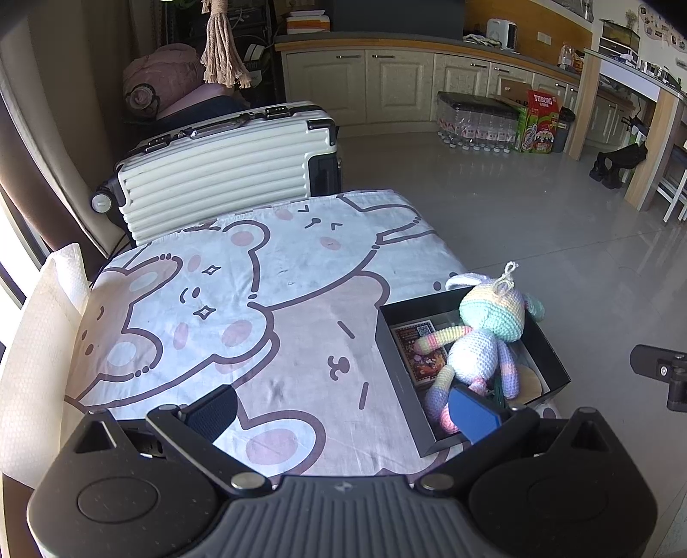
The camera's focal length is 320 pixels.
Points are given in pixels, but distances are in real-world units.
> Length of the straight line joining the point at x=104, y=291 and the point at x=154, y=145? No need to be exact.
31 cm
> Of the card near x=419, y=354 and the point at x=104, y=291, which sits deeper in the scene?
the point at x=104, y=291
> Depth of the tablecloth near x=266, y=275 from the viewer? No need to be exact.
51 cm
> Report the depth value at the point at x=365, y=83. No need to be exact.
119 cm
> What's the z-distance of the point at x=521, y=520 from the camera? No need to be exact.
4 cm
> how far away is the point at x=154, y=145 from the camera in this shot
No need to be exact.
51 cm
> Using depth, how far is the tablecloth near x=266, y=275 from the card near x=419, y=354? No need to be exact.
27 cm
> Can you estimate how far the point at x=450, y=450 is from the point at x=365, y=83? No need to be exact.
141 cm
